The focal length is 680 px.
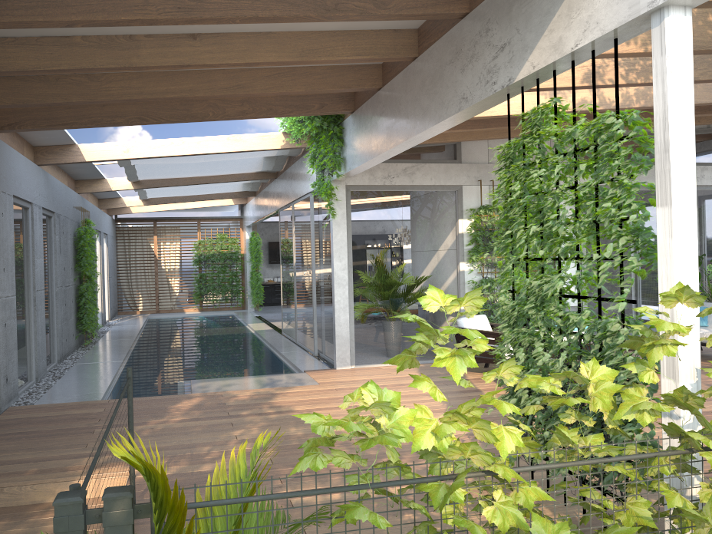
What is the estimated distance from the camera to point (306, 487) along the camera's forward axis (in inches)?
187

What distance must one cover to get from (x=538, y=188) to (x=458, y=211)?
19.9 feet

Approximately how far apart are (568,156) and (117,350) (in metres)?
10.7

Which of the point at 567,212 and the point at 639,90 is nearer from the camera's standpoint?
the point at 567,212

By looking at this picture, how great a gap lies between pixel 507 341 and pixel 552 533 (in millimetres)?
2631

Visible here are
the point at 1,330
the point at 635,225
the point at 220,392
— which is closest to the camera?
the point at 635,225

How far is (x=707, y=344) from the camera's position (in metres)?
2.54

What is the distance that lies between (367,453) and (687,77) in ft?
12.1

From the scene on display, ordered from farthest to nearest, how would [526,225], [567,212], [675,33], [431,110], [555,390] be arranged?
[431,110], [526,225], [567,212], [675,33], [555,390]

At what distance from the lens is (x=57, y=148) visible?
10.0 metres

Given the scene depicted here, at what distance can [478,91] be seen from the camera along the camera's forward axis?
16.3 feet

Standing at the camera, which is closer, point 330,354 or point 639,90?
point 639,90

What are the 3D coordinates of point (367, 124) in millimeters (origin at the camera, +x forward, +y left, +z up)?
(7821, -136, 1639)

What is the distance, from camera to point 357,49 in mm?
6078

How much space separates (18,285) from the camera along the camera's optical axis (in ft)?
28.5

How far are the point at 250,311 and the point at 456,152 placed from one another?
13.1 metres

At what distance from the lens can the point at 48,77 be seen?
6.46 m

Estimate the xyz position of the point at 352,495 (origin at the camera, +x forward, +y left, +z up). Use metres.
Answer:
(4.57, 0.02, -1.53)

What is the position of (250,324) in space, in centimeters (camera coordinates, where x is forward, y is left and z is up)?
(1750, 272, -147)

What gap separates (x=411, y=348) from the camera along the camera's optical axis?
2.43m

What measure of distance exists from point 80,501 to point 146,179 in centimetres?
1318

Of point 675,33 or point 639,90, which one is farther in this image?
point 639,90

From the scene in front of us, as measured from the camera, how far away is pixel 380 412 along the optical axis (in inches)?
82.1
